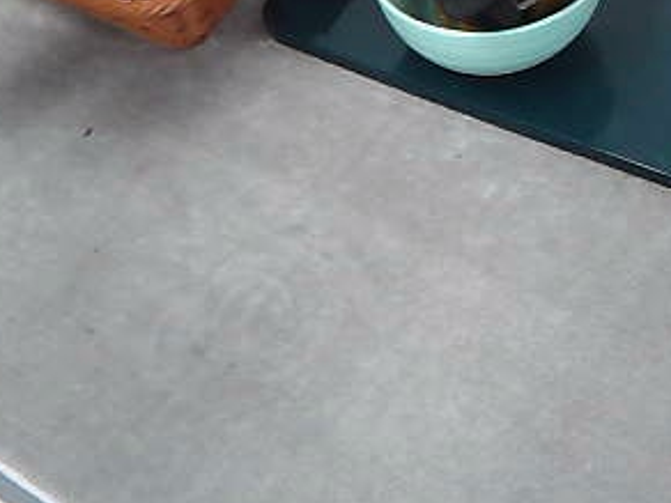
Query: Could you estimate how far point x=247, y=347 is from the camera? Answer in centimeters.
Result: 45.9 centimeters
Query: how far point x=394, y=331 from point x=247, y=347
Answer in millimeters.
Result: 65 millimeters
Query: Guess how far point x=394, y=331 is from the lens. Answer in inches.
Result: 17.8 inches
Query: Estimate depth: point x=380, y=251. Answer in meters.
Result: 0.474 meters
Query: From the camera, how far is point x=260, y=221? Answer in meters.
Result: 0.494 meters
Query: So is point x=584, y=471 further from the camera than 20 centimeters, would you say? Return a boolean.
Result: true
